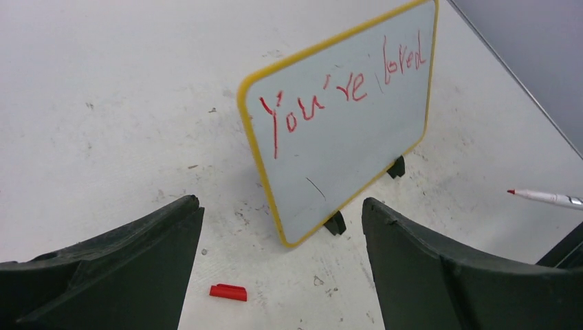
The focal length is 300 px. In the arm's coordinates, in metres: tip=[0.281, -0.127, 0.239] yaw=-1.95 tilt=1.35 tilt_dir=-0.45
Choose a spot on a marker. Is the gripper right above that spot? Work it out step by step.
Marker: pixel (569, 202)
Spot straight below the gripper: (234, 266)
Gap right in the image ≈ 0.268 m
Gap up in the image ≈ 0.038 m
Image right, in the arm's axes = (cos(yaw), sin(yaw)) = (cos(-1.95), sin(-1.95)) = (-0.370, -0.929)
Image up, in the arm's axes = (-sin(yaw), cos(yaw)) = (0.929, -0.370)
Move = gap right * image right + gap up * image up = 0.268 * (-0.370, -0.929) + 0.038 * (0.929, -0.370) = (-0.064, -0.263) m
Goal = tip + move = (0.281, -0.127) + (-0.064, -0.263) = (0.217, -0.390) m
Distance to move = sqrt((-0.064)^2 + (-0.263)^2) = 0.271 m
Lined up (within 0.02 m)? 0.271 >= 0.02, so no
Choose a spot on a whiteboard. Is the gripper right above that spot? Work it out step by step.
Whiteboard: pixel (333, 104)
Spot straight below the gripper: (234, 266)
Gap right in the image ≈ 0.075 m
Gap up in the image ≈ 0.145 m
Image right, in the arm's axes = (cos(yaw), sin(yaw)) = (cos(-1.95), sin(-1.95)) = (-0.370, -0.929)
Image up, in the arm's axes = (-sin(yaw), cos(yaw)) = (0.929, -0.370)
Move = gap right * image right + gap up * image up = 0.075 * (-0.370, -0.929) + 0.145 * (0.929, -0.370) = (0.107, -0.123) m
Goal = tip + move = (0.281, -0.127) + (0.107, -0.123) = (0.388, -0.250) m
Distance to move = sqrt(0.107^2 + (-0.123)^2) = 0.163 m
Lined up (within 0.02 m)? 0.163 >= 0.02, so no
